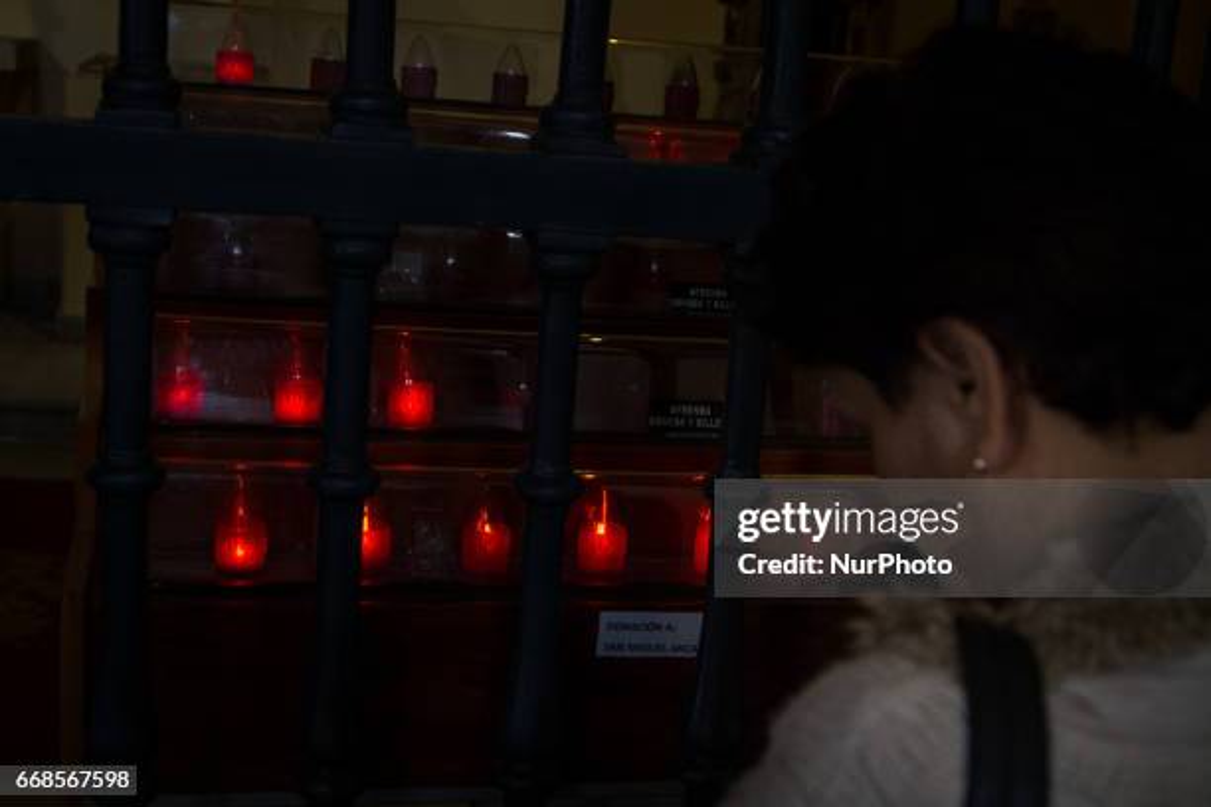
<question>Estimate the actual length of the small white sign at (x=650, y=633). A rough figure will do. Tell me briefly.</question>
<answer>It's 8 centimetres long.</answer>
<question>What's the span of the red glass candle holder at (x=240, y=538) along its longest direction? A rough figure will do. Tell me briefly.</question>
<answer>Best guess, 9 centimetres.</answer>
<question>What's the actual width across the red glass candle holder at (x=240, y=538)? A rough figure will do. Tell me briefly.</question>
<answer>Something like 5 centimetres.</answer>
